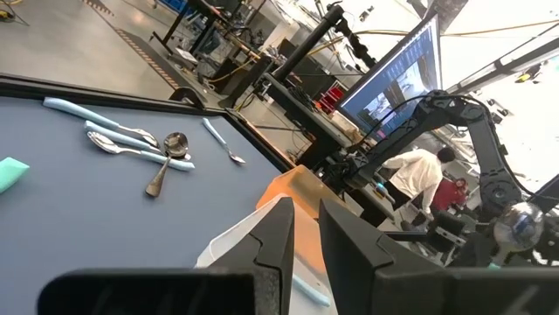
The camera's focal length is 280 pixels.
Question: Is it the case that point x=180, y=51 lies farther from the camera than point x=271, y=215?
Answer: yes

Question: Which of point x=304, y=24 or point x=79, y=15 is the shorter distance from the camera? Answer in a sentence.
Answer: Between point x=304, y=24 and point x=79, y=15, the one closer to the camera is point x=79, y=15.

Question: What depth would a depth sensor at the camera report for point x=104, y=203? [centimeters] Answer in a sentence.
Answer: The camera sees point x=104, y=203 at a depth of 29.8 cm.

